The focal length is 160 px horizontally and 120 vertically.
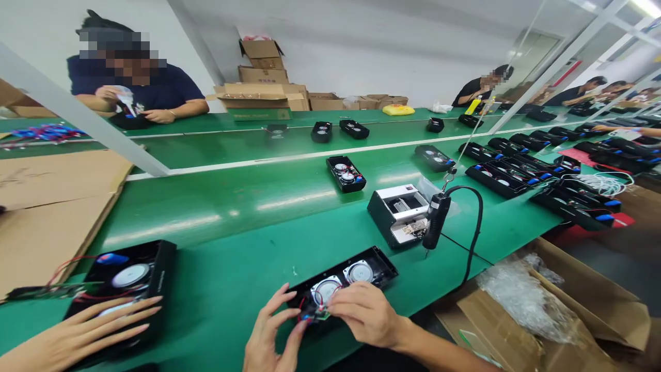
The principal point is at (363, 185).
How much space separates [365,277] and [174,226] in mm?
590

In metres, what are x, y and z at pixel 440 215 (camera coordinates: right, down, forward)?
(0.176, 0.091, 0.371)

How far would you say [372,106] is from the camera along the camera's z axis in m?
2.77

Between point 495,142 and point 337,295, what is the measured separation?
1.36m

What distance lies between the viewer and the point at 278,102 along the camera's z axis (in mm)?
1014

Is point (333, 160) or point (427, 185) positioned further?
point (333, 160)

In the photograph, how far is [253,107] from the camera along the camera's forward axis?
0.99m

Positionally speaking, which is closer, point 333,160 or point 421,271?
point 421,271

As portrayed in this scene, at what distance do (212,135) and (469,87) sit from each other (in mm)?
2566

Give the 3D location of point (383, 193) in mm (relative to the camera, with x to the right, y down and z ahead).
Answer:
(55, 29, 442)

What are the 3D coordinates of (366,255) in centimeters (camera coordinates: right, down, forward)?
(0.8, 24.8, 43.1)

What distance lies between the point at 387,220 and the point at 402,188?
124 millimetres

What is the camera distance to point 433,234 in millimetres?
398

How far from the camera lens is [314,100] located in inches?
100.78

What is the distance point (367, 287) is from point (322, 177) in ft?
1.71

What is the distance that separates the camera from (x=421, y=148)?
889 millimetres

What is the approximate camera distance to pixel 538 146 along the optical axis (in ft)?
3.81

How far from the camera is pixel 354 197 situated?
24.83 inches

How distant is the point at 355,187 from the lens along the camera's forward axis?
62.1 cm

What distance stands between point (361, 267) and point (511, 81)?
603.5 cm
